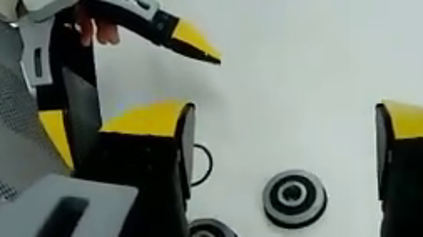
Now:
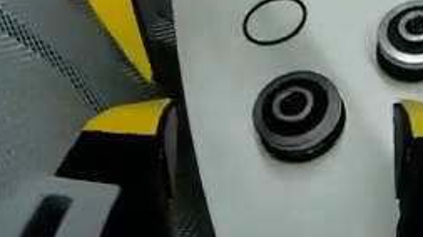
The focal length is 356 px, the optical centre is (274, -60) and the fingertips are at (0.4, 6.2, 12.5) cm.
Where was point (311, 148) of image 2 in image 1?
out of view
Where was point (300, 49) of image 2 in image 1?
[208, 193]
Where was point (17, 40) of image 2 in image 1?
out of view
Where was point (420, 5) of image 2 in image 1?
[295, 175]
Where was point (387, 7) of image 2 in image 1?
[271, 173]
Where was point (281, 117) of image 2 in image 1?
out of view
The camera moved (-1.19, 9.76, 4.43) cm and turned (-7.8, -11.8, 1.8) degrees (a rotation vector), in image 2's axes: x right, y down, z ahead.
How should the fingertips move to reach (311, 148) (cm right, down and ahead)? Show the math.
Same point in image 1: out of view, so can't triangulate
Depth ≈ 13.4 cm
Right of the camera ≈ 1.6 cm
Down from the camera ≈ 9.0 cm
From the fingertips = (right, down, depth) - fingertips = (1.6, 9.0, 13.4) - (0.4, 6.2, 12.5) = (1.2, 2.8, 0.9) cm
Would the fingertips close on that exact spot? no
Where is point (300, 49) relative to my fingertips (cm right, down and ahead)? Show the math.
Same point in image 1: (208, 193)
Lens distortion: too large to triangulate
Depth ≈ 20.0 cm
Right of the camera ≈ 1.5 cm
Down from the camera ≈ 6.3 cm
From the fingertips = (right, down, depth) - fingertips = (1.5, 6.3, 20.0) - (0.4, 6.2, 12.5) = (1.1, 0.1, 7.5) cm
Would the fingertips close on that exact spot? no
